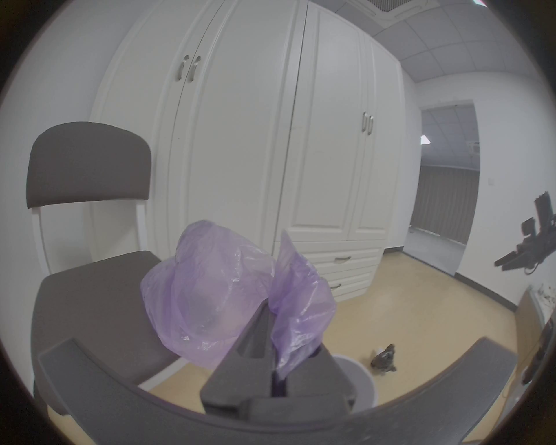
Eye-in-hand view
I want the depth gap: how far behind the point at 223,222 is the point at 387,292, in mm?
478mm.
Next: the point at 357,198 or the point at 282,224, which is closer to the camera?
The point at 282,224.
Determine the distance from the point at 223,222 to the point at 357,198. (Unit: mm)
618mm.
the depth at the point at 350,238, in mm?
736mm.
